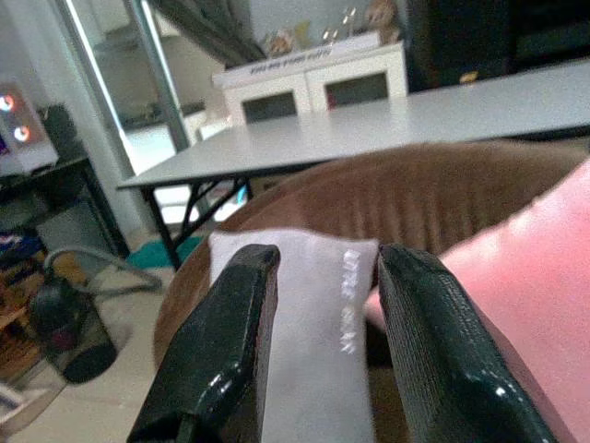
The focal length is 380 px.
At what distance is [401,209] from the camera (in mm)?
677

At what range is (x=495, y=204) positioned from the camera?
617 mm

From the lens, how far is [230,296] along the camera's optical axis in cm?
7.0

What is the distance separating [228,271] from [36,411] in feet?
5.39

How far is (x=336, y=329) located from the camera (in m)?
0.52

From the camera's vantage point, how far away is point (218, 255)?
1.998 ft

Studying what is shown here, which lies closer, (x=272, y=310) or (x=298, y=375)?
(x=272, y=310)

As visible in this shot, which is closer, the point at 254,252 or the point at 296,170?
the point at 254,252

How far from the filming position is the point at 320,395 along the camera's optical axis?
0.47 m

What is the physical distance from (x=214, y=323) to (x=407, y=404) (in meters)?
0.04

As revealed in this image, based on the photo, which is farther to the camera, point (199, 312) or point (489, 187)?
point (489, 187)

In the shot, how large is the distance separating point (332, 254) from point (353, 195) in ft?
0.57

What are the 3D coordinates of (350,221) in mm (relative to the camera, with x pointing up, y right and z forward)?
(1, 96, 702)

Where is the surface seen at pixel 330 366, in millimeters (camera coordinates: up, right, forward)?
(-190, 41, 491)

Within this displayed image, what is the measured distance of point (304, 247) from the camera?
1.899 feet

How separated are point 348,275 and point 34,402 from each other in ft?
4.41

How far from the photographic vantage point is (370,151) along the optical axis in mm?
784

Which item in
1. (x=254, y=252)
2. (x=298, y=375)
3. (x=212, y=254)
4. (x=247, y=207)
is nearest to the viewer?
(x=254, y=252)

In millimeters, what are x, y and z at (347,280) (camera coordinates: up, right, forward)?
(-88, 72, 566)

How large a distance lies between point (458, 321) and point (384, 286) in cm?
3.3

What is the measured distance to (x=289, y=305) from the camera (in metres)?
0.52

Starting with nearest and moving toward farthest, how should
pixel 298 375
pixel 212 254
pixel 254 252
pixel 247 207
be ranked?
pixel 254 252 < pixel 298 375 < pixel 212 254 < pixel 247 207

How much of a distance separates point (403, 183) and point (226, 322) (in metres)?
0.66
